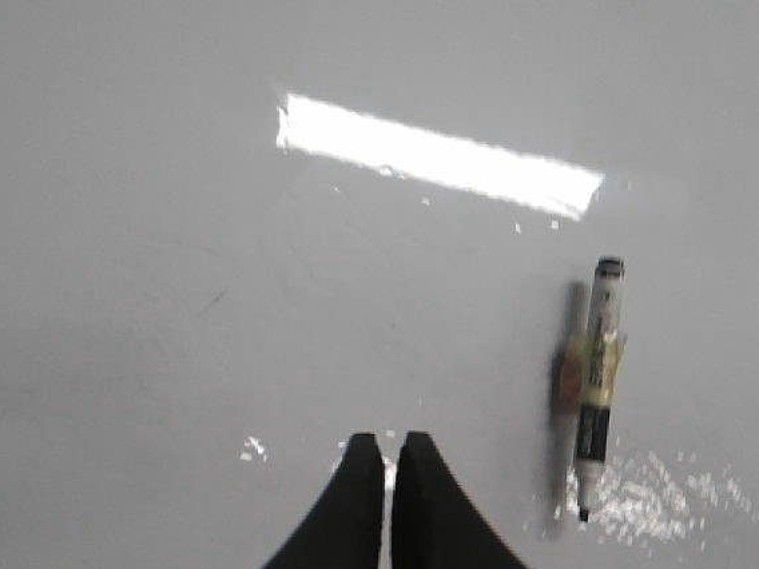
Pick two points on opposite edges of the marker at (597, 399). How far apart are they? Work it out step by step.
True size ≈ 13.0 cm
Edges: (586, 521), (612, 258)
Apparent size = √((612 − 586)² + (521 − 258)²) = 264 px
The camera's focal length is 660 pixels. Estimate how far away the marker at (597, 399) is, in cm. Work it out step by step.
Distance from the camera = focal length × true size / apparent size = 660 × 13.0 / 264 = 32.5 cm
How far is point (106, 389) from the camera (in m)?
0.293
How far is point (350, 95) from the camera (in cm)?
34.9
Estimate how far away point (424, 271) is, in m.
0.345
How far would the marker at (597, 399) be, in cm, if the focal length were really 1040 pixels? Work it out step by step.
Distance from the camera = focal length × true size / apparent size = 1040 × 13.0 / 264 = 51.2 cm
